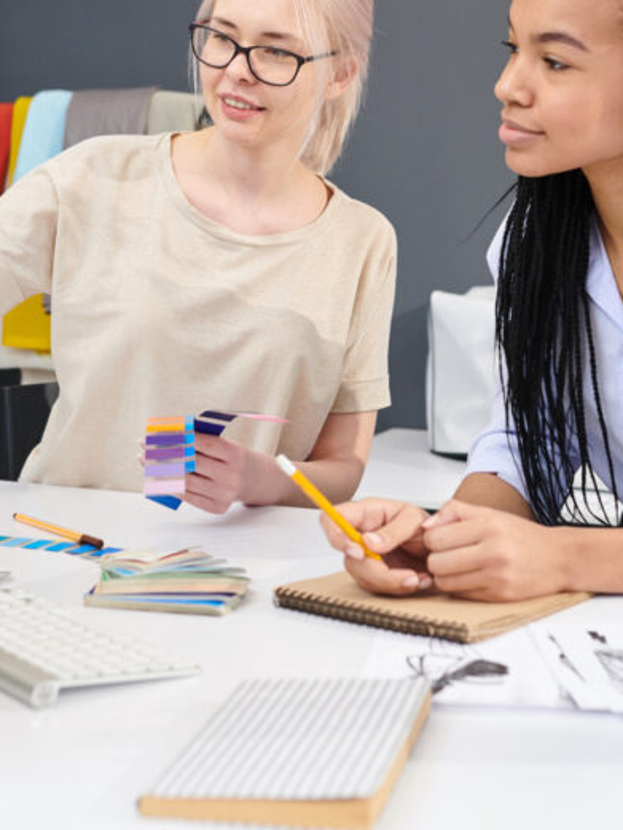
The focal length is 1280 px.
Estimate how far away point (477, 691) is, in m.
0.85
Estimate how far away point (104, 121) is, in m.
2.56
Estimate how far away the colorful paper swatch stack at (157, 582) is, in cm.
100.6
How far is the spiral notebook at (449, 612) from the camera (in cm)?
95.1
